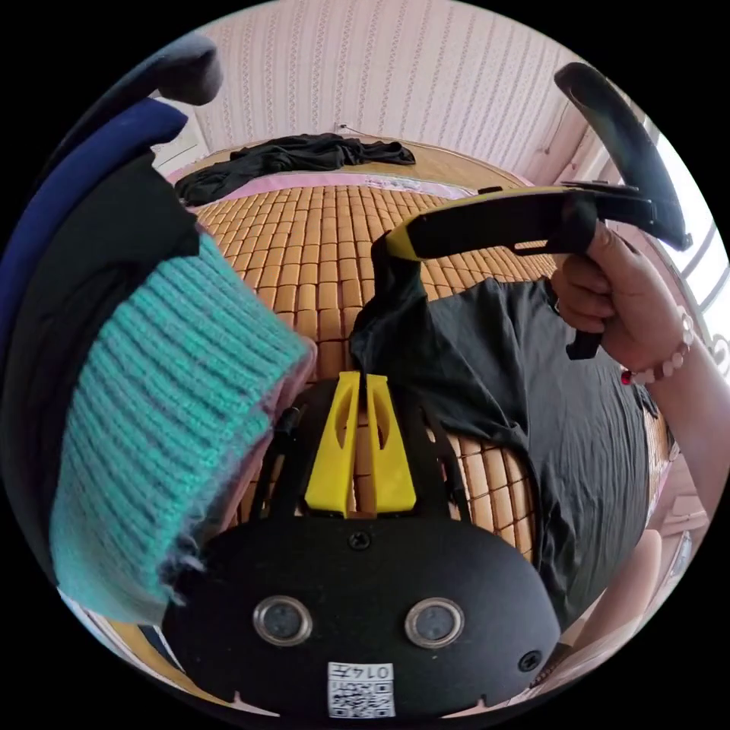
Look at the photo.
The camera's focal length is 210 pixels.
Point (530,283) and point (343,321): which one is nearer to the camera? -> Point (343,321).
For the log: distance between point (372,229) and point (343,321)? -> 0.183 m.
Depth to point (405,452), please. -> 0.076 m.
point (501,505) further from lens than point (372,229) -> Nope.
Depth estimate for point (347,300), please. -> 0.217 m.
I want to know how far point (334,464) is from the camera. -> 0.072 m.
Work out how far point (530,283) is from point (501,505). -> 0.331 m.
